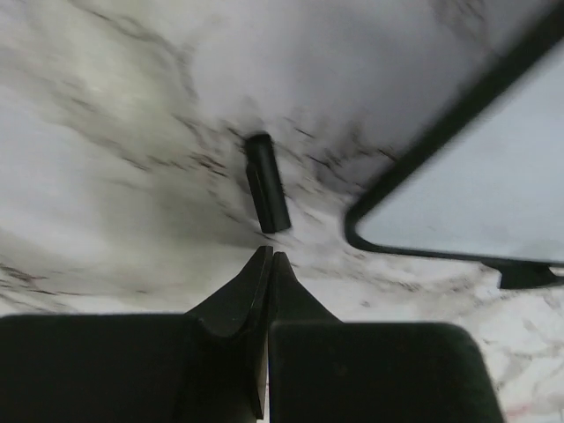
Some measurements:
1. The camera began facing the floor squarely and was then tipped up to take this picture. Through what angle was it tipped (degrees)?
34 deg
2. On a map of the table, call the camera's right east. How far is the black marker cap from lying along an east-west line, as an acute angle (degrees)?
79 deg
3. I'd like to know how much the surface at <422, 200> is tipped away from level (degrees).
31 deg
